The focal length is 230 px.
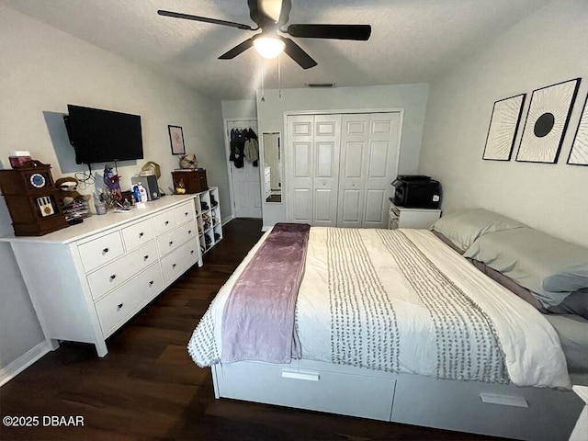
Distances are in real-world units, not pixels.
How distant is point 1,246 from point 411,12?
3.18 meters

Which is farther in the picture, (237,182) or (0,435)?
(237,182)

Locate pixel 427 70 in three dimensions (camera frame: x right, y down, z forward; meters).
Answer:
(1.62, -1.83, 2.84)

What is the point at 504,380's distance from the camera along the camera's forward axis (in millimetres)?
1068

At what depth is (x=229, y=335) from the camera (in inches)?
48.1

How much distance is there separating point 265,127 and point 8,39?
2.82 m

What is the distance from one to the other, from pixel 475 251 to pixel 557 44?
1380 mm

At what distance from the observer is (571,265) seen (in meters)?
1.09

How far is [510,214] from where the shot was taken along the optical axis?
5.91 ft

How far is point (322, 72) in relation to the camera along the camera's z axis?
2887 millimetres

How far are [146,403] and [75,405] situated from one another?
0.42 meters

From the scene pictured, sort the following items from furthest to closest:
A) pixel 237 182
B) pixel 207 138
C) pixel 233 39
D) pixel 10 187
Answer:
pixel 237 182 → pixel 207 138 → pixel 233 39 → pixel 10 187

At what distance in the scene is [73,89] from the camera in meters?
1.93

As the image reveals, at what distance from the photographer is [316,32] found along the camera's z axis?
1.46 meters

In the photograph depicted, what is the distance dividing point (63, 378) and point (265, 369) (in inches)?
56.4

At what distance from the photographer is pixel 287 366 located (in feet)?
4.28

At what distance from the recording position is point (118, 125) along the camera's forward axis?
7.29 ft

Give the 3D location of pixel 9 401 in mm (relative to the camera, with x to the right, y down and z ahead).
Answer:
(-1739, 1104, 1430)

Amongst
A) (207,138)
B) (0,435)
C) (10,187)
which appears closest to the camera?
(0,435)

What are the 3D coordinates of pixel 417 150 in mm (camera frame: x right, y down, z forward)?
(1984, -1129, 3754)

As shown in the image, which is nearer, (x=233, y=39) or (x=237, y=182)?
(x=233, y=39)

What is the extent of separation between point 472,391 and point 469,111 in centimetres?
249

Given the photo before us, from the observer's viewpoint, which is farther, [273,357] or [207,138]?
[207,138]
